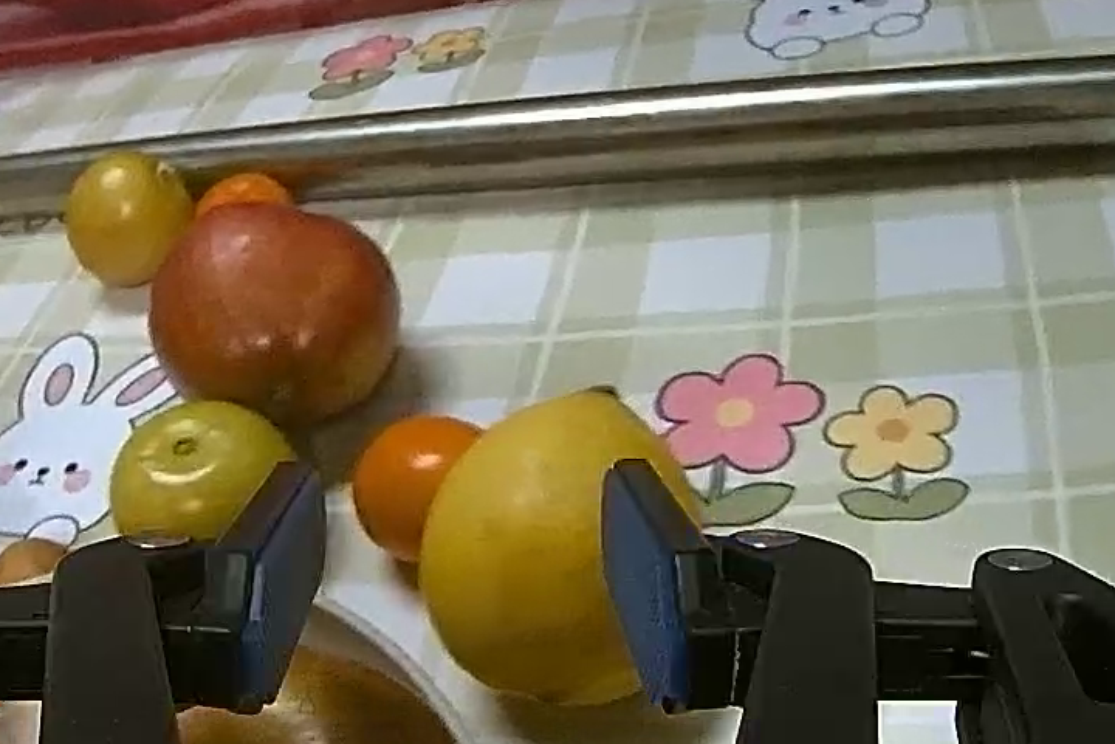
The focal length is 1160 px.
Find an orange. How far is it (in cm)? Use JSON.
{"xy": [404, 464], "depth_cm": 25.6}
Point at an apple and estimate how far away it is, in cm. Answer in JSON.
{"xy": [276, 310], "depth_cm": 29.0}
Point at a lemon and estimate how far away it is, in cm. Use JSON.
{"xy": [508, 563], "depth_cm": 20.1}
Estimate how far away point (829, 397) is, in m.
0.27
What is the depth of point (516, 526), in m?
0.20
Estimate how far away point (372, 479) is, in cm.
25.9
